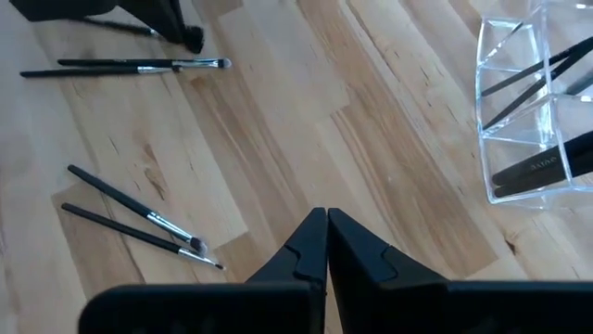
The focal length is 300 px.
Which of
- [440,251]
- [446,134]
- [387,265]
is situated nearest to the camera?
[387,265]

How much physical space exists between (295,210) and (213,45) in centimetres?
17.0

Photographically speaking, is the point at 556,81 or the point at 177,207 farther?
the point at 556,81

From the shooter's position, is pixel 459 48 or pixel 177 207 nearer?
pixel 177 207

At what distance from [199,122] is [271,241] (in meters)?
0.119

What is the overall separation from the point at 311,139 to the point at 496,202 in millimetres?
162

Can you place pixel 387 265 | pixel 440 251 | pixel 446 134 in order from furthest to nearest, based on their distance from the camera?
pixel 446 134
pixel 440 251
pixel 387 265

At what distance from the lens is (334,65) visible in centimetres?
27.6

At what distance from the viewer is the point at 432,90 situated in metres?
0.272

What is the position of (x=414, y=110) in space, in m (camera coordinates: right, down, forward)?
(0.101, -0.051, 0.267)

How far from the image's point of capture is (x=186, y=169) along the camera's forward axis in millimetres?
252

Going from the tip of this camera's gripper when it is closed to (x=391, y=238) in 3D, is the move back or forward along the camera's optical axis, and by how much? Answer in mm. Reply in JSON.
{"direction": "forward", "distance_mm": 132}

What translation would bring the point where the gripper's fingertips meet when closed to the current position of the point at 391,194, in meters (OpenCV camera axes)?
(0.064, 0.003, 0.141)

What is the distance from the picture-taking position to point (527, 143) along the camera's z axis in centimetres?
25.9

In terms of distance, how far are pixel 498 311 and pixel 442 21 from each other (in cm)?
31.9

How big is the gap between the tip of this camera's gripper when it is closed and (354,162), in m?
0.152

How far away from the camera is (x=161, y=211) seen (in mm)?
244

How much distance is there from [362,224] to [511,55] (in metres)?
0.215

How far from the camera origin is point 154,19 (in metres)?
0.238

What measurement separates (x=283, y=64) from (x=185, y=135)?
0.355ft

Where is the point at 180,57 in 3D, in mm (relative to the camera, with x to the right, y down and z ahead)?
(-112, -101, 276)

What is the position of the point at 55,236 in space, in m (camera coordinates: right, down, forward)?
(-0.197, 0.055, 0.238)

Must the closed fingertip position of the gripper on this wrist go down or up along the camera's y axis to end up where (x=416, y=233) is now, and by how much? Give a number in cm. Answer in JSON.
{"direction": "down", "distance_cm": 3.4}

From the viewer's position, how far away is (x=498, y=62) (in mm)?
278

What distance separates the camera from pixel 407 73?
0.275 meters

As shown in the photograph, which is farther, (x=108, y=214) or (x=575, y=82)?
(x=575, y=82)

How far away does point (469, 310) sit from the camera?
0.035 m
